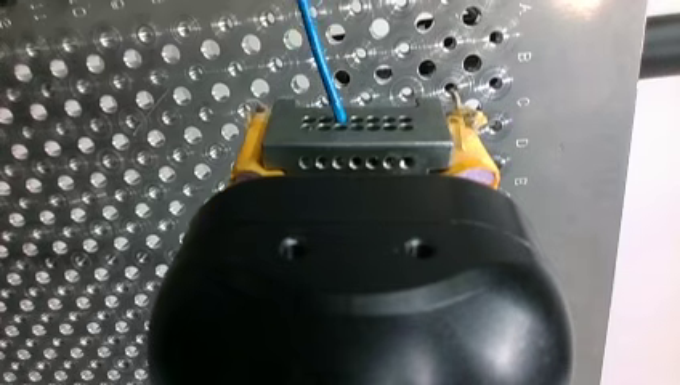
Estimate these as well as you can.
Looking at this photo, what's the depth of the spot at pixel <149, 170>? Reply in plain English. Depth: 26.7 cm.
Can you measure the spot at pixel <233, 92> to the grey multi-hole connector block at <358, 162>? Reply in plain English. approx 13.8 cm
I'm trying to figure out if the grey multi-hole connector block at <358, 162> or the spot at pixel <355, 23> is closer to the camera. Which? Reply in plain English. The grey multi-hole connector block at <358, 162> is nearer the lens.
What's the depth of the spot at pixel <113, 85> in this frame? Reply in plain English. Looks like 24.8 cm.
